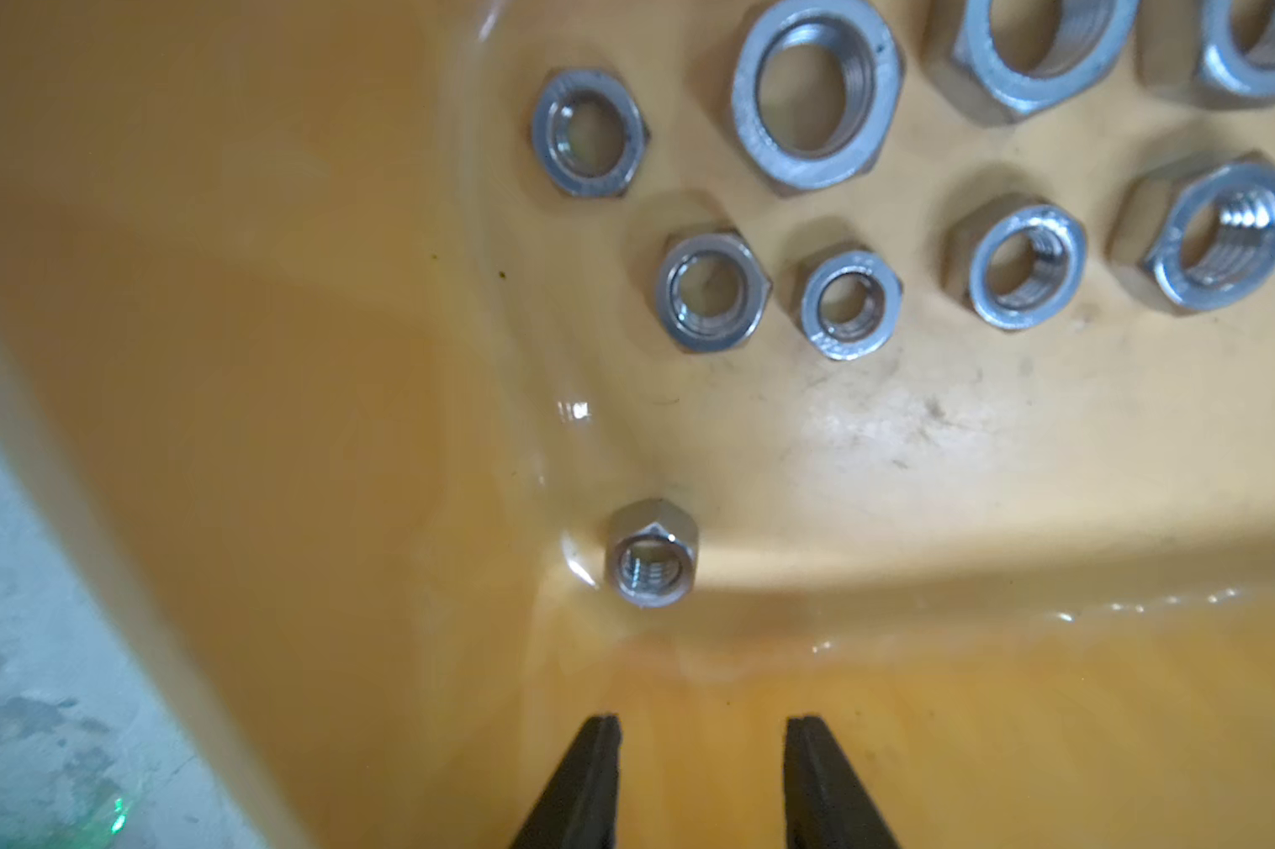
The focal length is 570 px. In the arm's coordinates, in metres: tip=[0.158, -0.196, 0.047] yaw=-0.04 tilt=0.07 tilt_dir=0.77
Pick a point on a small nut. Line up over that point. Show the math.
Small nut: at (652, 556)
Where the gripper would land: (701, 576)
Error right in the picture ≈ -0.011 m
Error up in the picture ≈ 0.007 m
Picture right, in the arm's axes = (cos(yaw), sin(yaw)) = (cos(-0.04), sin(-0.04)) = (0.999, -0.040)
Picture up, in the arm's axes = (-sin(yaw), cos(yaw)) = (0.040, 0.999)
Move = error right × picture right + error up × picture up = -0.011 × (0.999, -0.040) + 0.007 × (0.040, 0.999) = (-0.011, 0.007) m
New position = tip + move = (0.158, -0.196) + (-0.011, 0.007) = (0.147, -0.189) m
Length of the move = √((-0.011)² + 0.007²) = 0.013 m
Lined up to begin with (within 0.02 m)? 0.013 < 0.02, so yes
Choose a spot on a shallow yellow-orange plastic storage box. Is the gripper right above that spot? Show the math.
Shallow yellow-orange plastic storage box: at (1129, 567)
Where the gripper would land: (701, 576)
Error right in the picture ≈ 0.106 m
Error up in the picture ≈ -0.002 m
Picture right, in the arm's axes = (cos(yaw), sin(yaw)) = (cos(-0.04), sin(-0.04)) = (0.999, -0.040)
Picture up, in the arm's axes = (-sin(yaw), cos(yaw)) = (0.040, 0.999)
Move = error right × picture right + error up × picture up = 0.106 × (0.999, -0.040) + (-0.002) × (0.040, 0.999) = (0.106, -0.006) m
New position = tip + move = (0.158, -0.196) + (0.106, -0.006) = (0.264, -0.202) m
Length of the move = √(0.106² + (-0.006)²) = 0.106 m
Lined up (within 0.02 m)? 0.106 ≥ 0.02, so no
